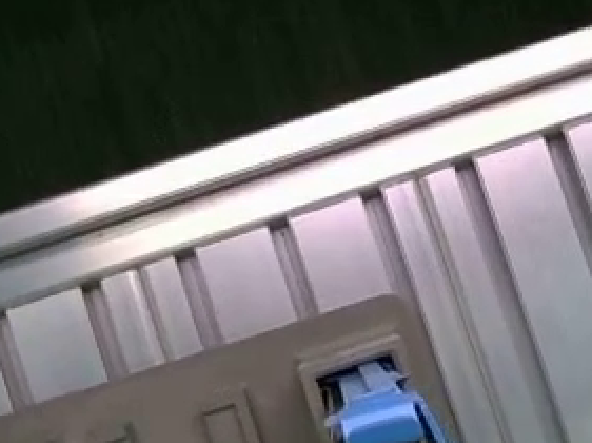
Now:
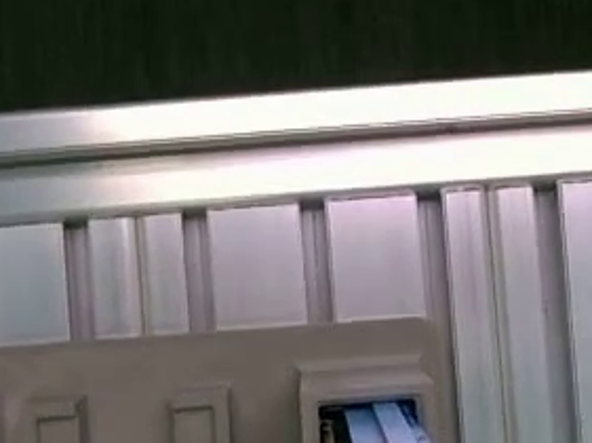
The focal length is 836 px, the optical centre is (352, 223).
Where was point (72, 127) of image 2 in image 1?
[65, 209]
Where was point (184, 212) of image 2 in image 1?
[176, 255]
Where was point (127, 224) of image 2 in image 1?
[132, 276]
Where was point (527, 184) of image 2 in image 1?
[449, 165]
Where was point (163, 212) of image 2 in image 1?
[158, 259]
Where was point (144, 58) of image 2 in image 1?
[113, 139]
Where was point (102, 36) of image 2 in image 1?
[70, 129]
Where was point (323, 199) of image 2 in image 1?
[286, 218]
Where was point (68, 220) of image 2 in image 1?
[84, 284]
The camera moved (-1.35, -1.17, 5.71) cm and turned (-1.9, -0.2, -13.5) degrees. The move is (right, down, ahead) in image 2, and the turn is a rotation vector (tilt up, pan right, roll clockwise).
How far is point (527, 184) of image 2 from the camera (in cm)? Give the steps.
In image 1: (449, 165)
Lens distortion: small
Corrected for the turn = (449, 165) rotated by (1.9, 0.2, 13.5) degrees = (466, 162)
Parallax in x = 466 − 527 = -61 px
Pixels from centre = 466 − 352 = 114 px
Depth = (focal length × move right − pixels from centre × move ahead) ÷ parallax = (836 × (-1.35) − 114 × 5.71) ÷ (-61) = (-1128.6 − 650.94) ÷ (-61) = -1779.54 ÷ (-61) = 29.2 cm
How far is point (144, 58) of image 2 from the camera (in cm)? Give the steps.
In image 1: (113, 139)
Lens distortion: small
Corrected for the turn = (113, 139) rotated by (1.9, 0.2, 13.5) degrees = (145, 58)
Parallax in x = 145 − 144 = 1 px, too small to triangulate
Estimated depth ≈ 108.0 cm
